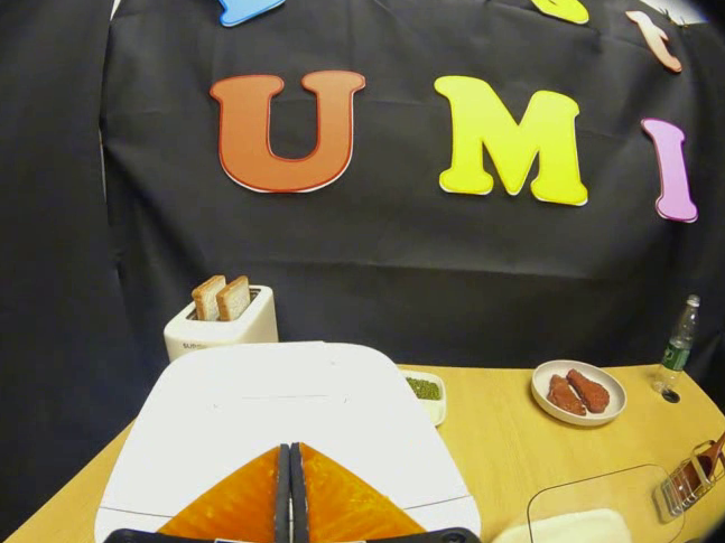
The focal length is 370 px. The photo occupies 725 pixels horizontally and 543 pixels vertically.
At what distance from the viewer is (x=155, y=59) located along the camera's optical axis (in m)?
0.591

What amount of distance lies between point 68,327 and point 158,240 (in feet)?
1.013

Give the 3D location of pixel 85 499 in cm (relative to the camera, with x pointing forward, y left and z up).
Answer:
(23.3, 30.8, -30.1)

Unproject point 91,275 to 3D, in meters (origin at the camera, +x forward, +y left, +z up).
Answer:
(0.613, 0.582, -0.001)

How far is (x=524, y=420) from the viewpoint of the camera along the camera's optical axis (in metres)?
0.497

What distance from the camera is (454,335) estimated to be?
77.6 cm

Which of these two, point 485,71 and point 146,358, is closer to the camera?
point 485,71

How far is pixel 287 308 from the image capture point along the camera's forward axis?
2.507ft

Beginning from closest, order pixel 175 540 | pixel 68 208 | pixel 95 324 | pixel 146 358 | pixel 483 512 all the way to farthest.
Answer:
pixel 175 540
pixel 483 512
pixel 68 208
pixel 95 324
pixel 146 358

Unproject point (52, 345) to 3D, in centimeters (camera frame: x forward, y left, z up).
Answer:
(51.8, 63.7, -16.6)

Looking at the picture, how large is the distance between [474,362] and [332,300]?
1.226 feet

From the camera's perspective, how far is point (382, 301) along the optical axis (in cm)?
76.2

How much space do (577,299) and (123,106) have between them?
3.831 ft

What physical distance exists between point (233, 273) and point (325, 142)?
37.5cm

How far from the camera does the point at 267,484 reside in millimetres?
100

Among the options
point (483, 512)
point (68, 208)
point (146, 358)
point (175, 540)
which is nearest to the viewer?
point (175, 540)

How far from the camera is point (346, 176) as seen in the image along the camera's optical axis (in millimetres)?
707

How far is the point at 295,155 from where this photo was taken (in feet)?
2.284

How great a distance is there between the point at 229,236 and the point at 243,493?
2.290 feet

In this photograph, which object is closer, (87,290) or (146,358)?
(87,290)

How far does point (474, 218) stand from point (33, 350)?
976mm

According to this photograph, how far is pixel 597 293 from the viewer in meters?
0.734
